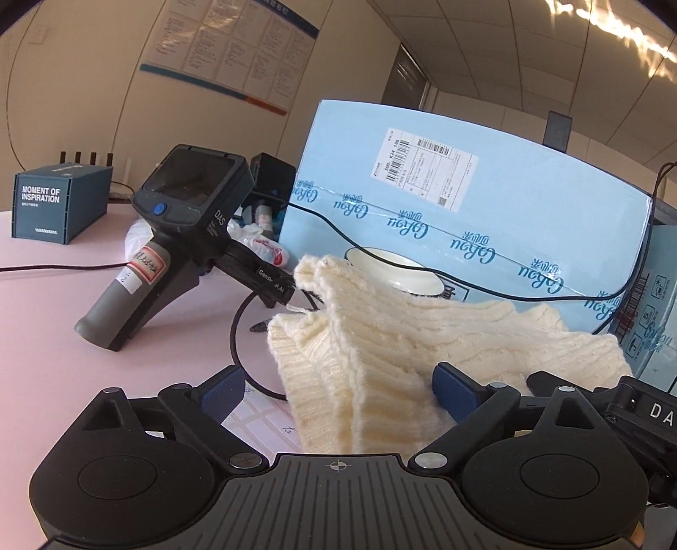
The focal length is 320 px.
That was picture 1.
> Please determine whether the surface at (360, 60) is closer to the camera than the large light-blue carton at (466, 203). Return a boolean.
False
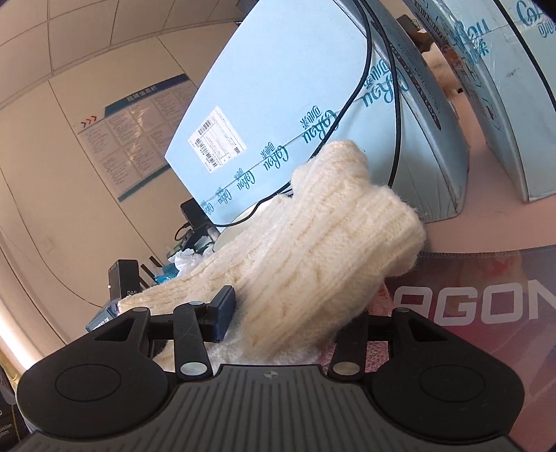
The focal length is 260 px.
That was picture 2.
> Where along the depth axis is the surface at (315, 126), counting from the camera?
Approx. 251 mm
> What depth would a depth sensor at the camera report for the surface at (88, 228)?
Approx. 1493 mm
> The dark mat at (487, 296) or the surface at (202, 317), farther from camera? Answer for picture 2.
The dark mat at (487, 296)
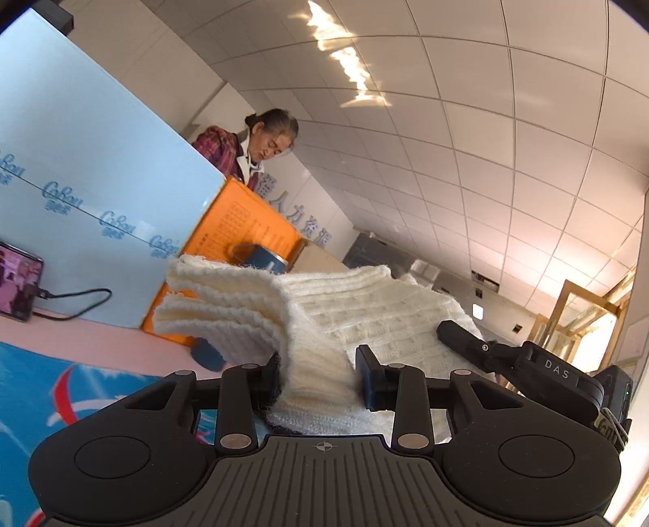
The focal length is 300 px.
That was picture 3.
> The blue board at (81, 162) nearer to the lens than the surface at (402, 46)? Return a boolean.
True
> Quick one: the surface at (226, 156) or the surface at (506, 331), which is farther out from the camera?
The surface at (506, 331)
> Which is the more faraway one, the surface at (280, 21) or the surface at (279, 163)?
The surface at (279, 163)
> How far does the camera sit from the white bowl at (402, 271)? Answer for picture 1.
Approx. 345 mm
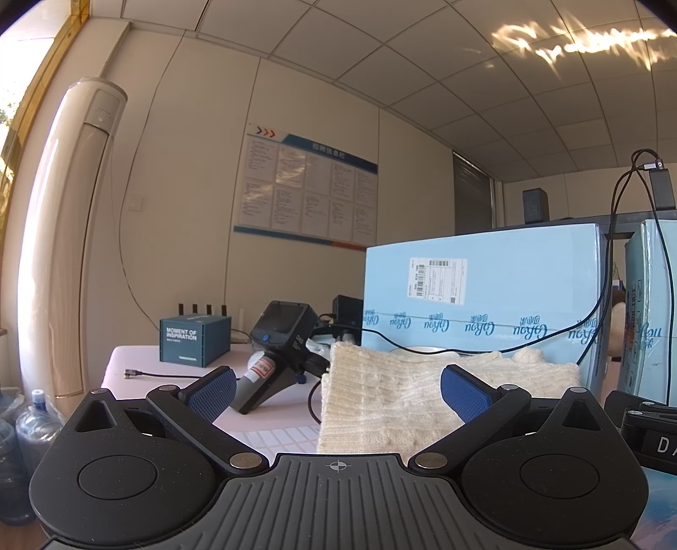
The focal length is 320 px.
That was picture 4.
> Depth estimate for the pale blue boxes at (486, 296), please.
Approx. 446 mm
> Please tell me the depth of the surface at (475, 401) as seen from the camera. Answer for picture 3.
Approx. 73 mm
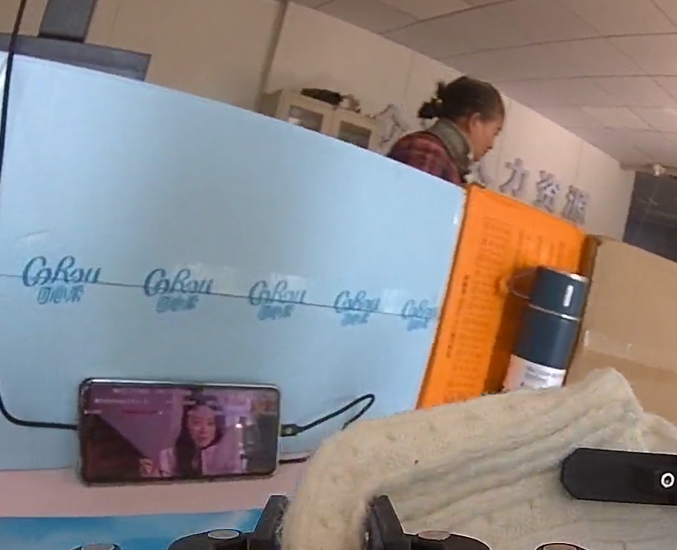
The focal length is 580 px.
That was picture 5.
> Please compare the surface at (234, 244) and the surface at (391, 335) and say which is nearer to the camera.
The surface at (234, 244)
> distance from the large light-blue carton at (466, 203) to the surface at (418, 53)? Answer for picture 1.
Approx. 3545 mm
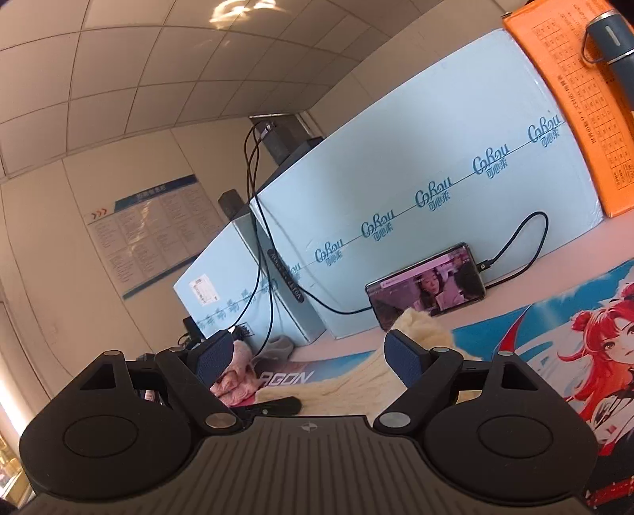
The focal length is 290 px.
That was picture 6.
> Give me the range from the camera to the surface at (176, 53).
Approx. 1693 mm
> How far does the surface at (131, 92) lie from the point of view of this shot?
Approx. 1780 mm
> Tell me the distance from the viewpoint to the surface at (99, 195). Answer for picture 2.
Approx. 1571 mm
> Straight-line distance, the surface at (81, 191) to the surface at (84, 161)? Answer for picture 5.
Approx. 20 mm
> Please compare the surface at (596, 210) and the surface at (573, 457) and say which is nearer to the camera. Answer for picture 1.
The surface at (573, 457)
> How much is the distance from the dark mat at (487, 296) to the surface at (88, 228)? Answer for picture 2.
Approx. 1960 mm
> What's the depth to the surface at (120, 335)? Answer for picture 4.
Approx. 1464 mm
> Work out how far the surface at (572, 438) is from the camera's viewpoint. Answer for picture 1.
Approx. 57 mm
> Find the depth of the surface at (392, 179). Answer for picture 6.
Approx. 361 mm
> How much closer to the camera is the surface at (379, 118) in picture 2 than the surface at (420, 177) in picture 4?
2704 mm
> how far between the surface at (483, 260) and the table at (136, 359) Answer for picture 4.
Approx. 709 mm
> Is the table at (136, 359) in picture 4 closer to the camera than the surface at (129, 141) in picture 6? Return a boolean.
True
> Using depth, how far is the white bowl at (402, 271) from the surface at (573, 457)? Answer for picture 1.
Approx. 301 mm
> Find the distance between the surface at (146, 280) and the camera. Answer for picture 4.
Approx. 1558 mm
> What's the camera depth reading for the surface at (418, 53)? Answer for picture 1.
Approx. 2695 mm
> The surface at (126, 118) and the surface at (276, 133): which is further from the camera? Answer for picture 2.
The surface at (126, 118)
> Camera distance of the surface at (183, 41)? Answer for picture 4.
Approx. 1504 mm
